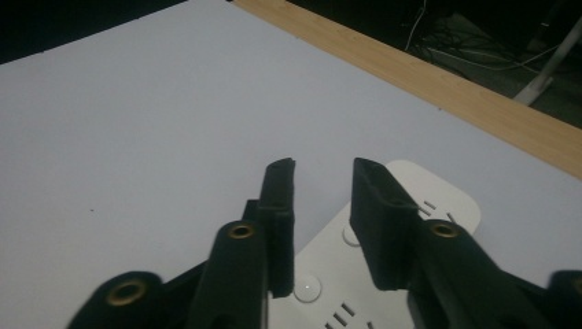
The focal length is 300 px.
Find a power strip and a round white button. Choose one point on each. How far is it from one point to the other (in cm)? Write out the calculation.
Power strip: pixel (336, 300), depth ≈ 15.1 cm
Round white button: pixel (308, 284), depth ≈ 15.6 cm
Difference in the image plane ≈ 1.6 cm
Depth difference = 15.6 − 15.1 = 0.5 cm
Total distance = √(difference in the image plane² + depth difference²) = √(1.6² + 0.5²) = 1.7 cm
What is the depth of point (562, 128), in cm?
28.9
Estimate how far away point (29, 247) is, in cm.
20.5
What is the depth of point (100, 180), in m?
0.241
